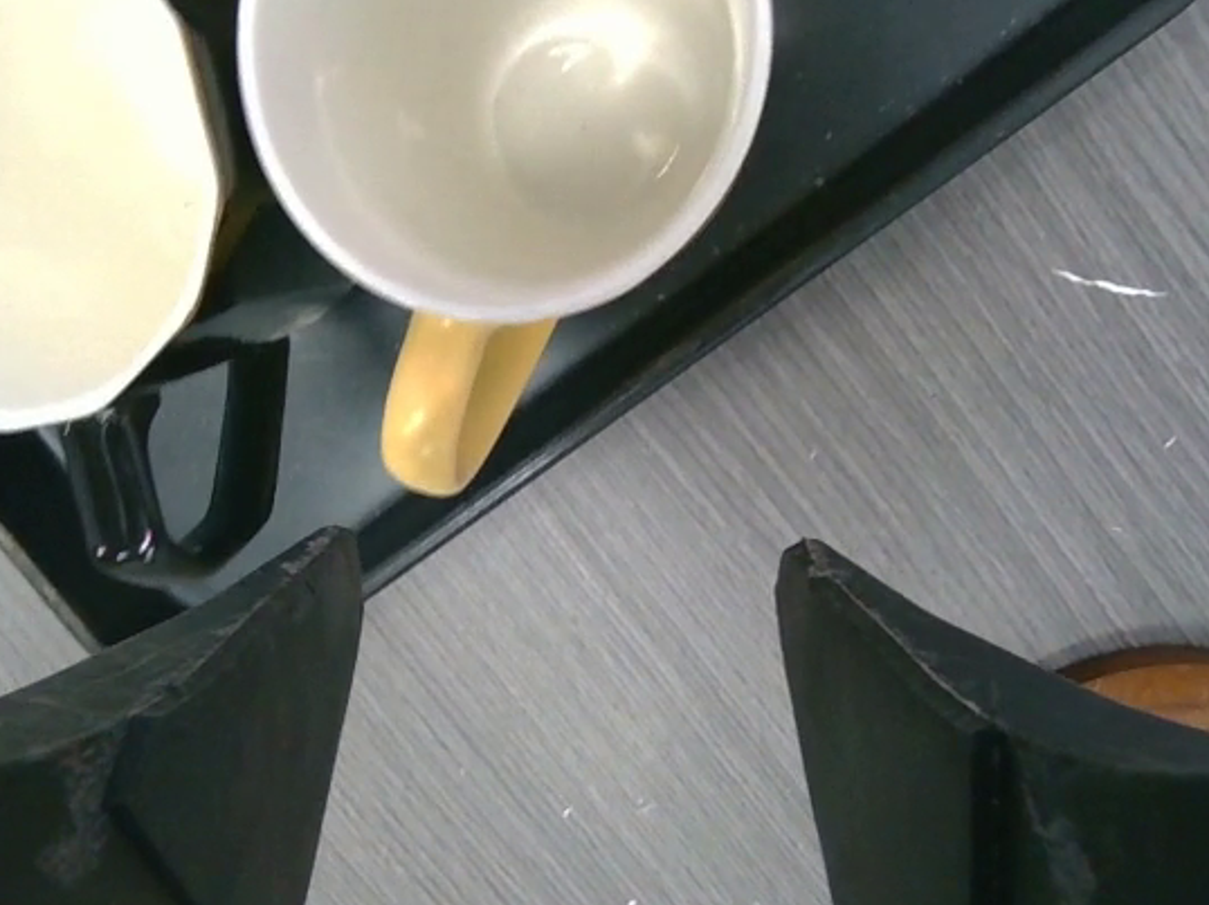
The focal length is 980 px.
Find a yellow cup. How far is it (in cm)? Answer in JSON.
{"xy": [455, 189], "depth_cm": 16.9}
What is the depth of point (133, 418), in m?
0.172
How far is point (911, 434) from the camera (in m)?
0.246
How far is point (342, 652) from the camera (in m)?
0.138
